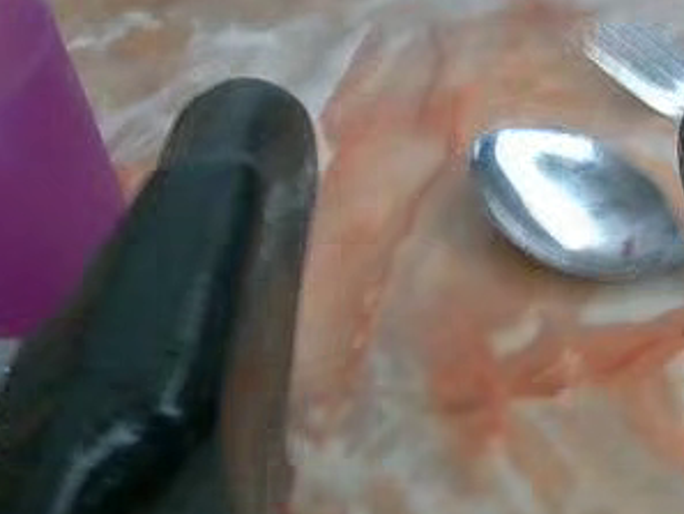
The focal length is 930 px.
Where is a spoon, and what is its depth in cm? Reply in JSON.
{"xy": [574, 199], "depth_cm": 22.9}
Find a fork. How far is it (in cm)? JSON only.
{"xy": [655, 65], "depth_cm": 28.1}
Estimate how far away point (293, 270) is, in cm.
8.2
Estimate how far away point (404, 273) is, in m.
0.244
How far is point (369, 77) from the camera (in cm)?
31.6
